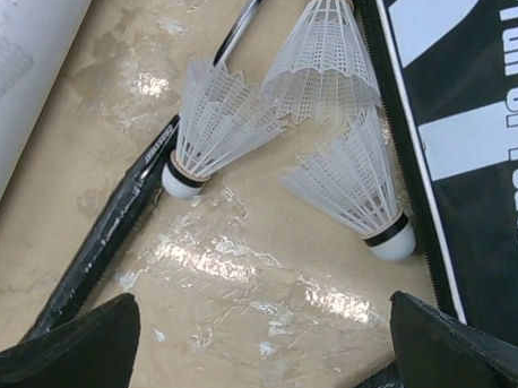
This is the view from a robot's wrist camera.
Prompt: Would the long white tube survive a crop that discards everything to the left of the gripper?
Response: no

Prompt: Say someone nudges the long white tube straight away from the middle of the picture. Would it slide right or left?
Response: left

